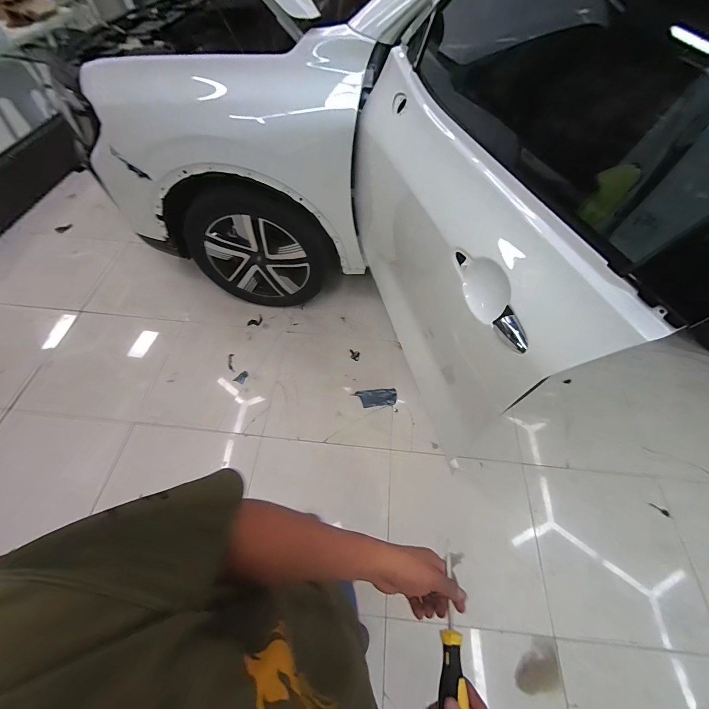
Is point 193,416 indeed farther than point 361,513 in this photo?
Yes

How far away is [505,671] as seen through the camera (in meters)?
1.091

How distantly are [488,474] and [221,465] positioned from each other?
116.9 centimetres

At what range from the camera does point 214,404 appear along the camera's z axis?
5.237ft

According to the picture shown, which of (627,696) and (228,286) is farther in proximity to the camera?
(228,286)

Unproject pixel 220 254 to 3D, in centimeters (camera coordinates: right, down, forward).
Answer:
(-69.2, -51.8, 163.4)

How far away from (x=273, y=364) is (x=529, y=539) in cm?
140.0

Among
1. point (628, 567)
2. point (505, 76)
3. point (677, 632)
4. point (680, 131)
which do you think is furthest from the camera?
point (505, 76)

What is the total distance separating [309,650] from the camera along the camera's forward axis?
0.335 m

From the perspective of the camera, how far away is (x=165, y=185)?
50.62 inches

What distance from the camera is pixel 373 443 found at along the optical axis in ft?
4.858

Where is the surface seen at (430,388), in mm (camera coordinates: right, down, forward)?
(357, 159, 1479)

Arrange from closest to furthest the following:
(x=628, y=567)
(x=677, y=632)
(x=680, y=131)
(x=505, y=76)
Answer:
(x=680, y=131), (x=677, y=632), (x=628, y=567), (x=505, y=76)

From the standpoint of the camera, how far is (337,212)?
4.413 ft

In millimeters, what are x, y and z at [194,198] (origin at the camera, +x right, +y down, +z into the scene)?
(-693, -675, 1366)

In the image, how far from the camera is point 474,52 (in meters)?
1.106

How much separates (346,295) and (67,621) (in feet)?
5.794

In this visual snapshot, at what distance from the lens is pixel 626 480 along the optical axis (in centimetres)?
145.8

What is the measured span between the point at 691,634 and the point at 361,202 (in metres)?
2.057

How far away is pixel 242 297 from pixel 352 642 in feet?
5.920

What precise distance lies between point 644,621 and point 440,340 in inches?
49.16

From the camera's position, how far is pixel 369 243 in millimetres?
1426

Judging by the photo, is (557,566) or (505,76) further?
(505,76)
